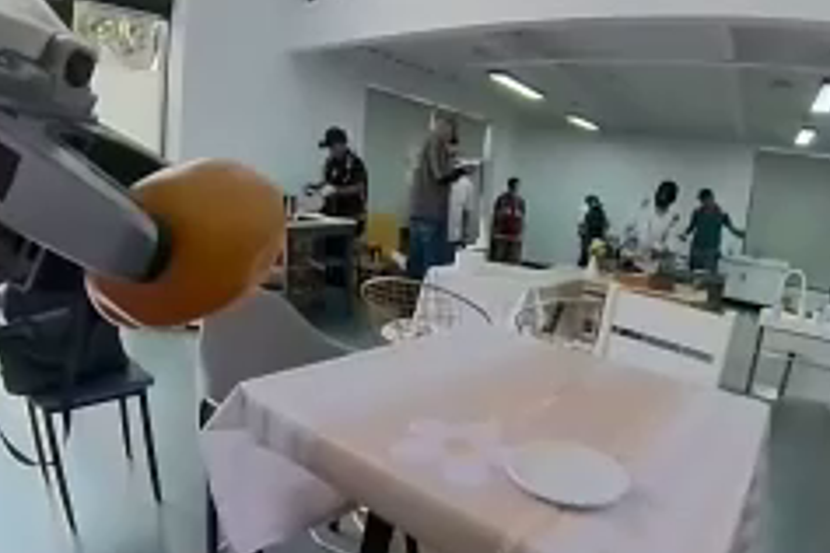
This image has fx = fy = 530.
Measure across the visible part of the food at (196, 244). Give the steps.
Actual size ≈ 7.0 cm
Endpoints: (160, 326), (233, 162)
Size in the image = √((233 - 160)² + (326 - 162)²) = 180 px
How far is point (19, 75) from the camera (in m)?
0.184
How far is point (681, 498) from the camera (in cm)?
58.2
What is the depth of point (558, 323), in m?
2.738
